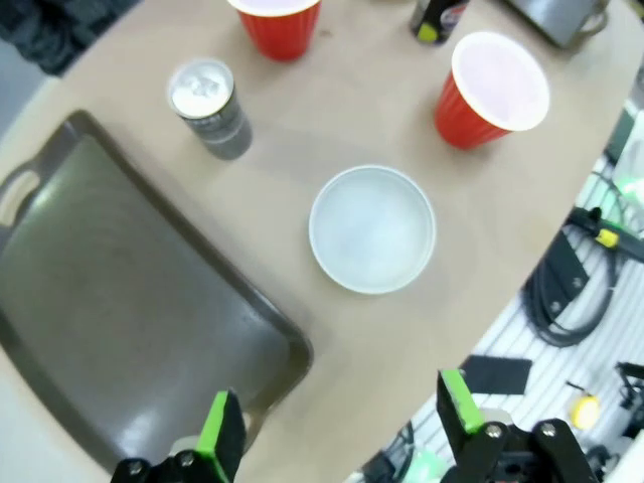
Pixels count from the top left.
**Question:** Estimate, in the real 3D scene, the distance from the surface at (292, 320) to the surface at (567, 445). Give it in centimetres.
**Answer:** 28.3 cm

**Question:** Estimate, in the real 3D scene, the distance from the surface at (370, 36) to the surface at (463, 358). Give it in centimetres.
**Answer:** 35.1 cm

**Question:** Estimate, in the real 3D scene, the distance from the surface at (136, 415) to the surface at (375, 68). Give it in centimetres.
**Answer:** 43.5 cm

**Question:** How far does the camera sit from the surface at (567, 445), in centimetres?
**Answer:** 7.2 cm

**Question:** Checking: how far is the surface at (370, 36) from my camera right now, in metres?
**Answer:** 0.345 m

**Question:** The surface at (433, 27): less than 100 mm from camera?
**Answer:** no

